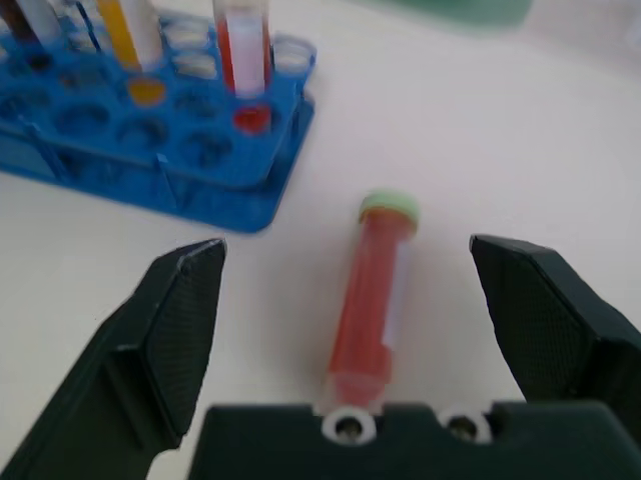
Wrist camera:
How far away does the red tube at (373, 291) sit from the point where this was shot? I'd say 18.8 centimeters.
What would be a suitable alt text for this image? A dark robotic gripper is poised over a capped tube on a white surface, with a tube rack nearby.
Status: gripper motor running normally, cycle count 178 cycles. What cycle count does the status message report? The status message reports 178 cycles.
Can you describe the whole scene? A gripper with two dark fingers reaches over a white surface where a red tube with a pale green cap is lying. At the upper left, a blue rack holds several tubes with white labels. A blurry green object is partly visible at the top edge.
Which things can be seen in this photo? A blue rack holding several tubes, a capped tube lying on a white surface, a blurry green object in the background and a dark gripper are in view.
